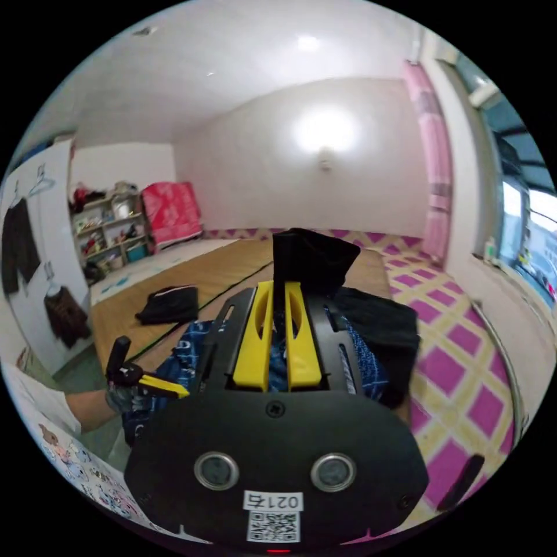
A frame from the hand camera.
what depth is the surface at (x=271, y=201) at
I need it in cm. Roughly is fine.
212
What is the depth value of the surface at (x=195, y=326)? I need it in cm. Roughly is fine.
68
The surface at (x=166, y=313) is how far from the camera? I need it in cm. Roughly is fine.
74
Along the viewing direction, how far away is the surface at (x=256, y=195)? I need it in cm. Roughly is fine.
217
